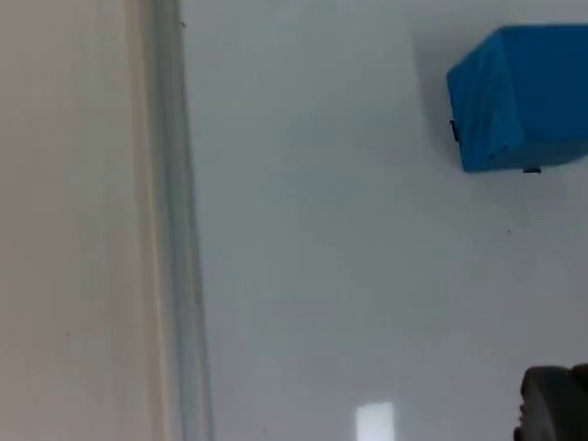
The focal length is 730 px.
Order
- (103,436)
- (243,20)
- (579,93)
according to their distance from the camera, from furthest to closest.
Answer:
(243,20) → (579,93) → (103,436)

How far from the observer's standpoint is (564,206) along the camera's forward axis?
0.35 metres

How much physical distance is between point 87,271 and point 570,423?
22.2 centimetres

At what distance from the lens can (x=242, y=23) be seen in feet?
1.09

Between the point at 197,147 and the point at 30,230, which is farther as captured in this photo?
the point at 197,147

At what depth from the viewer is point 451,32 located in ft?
1.18

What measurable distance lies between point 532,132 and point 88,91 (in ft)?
0.59

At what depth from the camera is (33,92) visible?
30.0cm

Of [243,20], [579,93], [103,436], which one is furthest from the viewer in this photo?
[243,20]

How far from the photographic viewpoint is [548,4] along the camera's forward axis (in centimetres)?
37.9

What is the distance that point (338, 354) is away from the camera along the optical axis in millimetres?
303

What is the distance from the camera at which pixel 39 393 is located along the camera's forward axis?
0.27 meters

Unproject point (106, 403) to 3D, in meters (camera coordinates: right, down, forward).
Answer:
(-0.070, 0.069, 0.275)

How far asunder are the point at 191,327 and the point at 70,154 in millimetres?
86

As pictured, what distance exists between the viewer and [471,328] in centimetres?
32.1

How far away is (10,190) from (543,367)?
0.24m

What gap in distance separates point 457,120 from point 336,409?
14.2 cm

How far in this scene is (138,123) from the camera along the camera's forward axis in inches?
12.14

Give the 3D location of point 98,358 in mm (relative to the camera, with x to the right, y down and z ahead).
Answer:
(-74, 52, 279)

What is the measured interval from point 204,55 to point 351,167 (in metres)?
0.08

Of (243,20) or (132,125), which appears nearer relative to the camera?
(132,125)

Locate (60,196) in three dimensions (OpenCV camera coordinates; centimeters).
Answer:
(-9.3, -1.0, 29.1)

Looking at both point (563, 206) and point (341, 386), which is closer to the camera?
point (341, 386)
